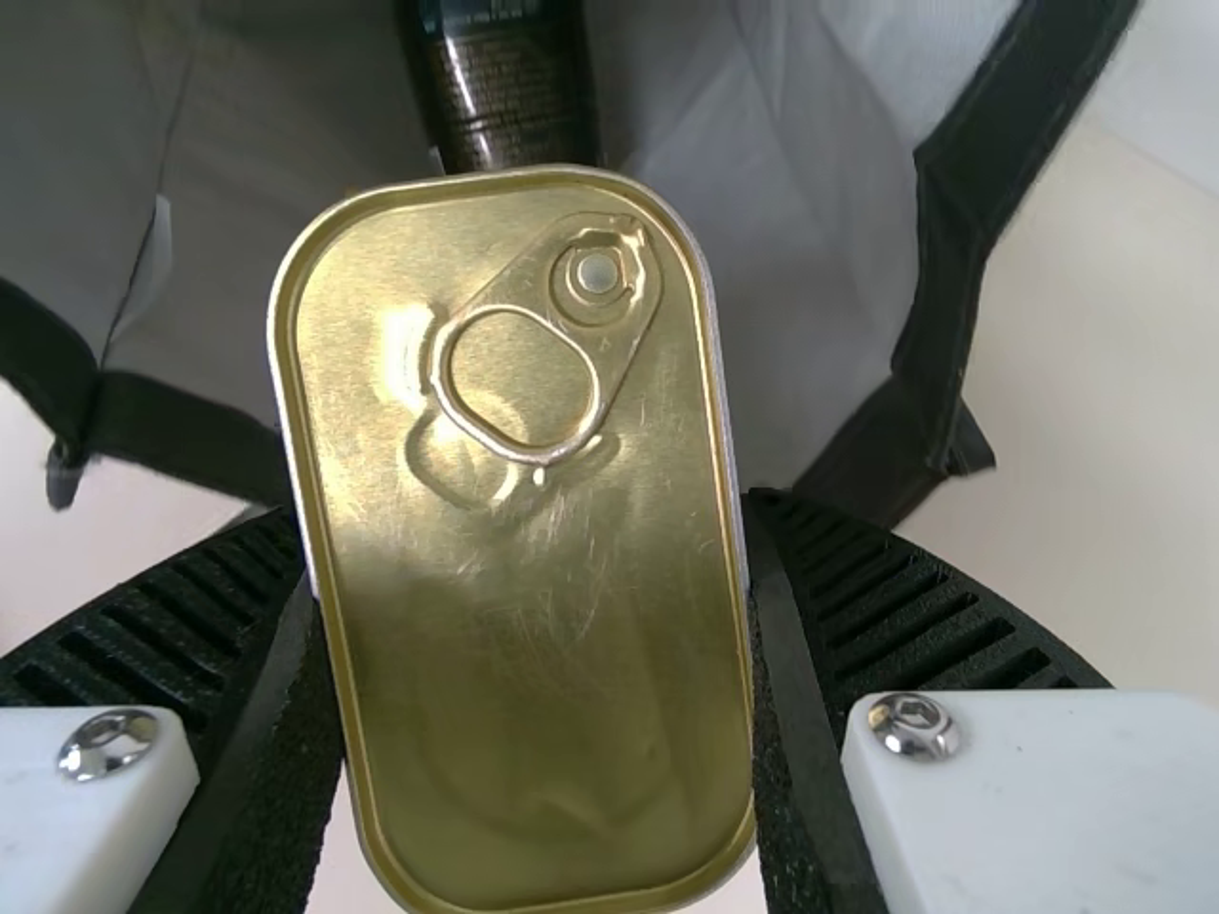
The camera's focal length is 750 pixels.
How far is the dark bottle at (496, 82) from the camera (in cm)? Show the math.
Actual size ≈ 6.3 cm
Edges: (413, 88), (592, 76)
Size in pixels = √((592 − 413)² + (88 − 76)²) = 179 px
Distance from the camera = focal length × actual size / size in pixels = 750 × 6.3 / 179 = 26.4 cm
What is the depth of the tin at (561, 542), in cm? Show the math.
Actual size ≈ 5.2 cm
Edges: (313, 575), (738, 520)
Size in pixels = √((738 − 313)² + (575 − 520)²) = 429 px
Distance from the camera = focal length × actual size / size in pixels = 750 × 5.2 / 429 = 9.1 cm
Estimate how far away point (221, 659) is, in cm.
7.9
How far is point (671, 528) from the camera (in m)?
0.093
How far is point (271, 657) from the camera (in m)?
0.081
